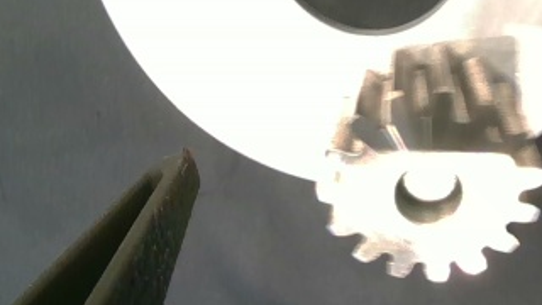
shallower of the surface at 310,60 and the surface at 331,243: surface at 310,60
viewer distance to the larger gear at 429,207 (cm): 11.9
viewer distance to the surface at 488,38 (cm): 13.7
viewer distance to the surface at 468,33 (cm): 13.8
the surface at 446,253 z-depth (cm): 11.9
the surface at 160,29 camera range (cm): 15.3
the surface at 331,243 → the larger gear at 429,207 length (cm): 6.5
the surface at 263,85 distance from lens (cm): 15.4
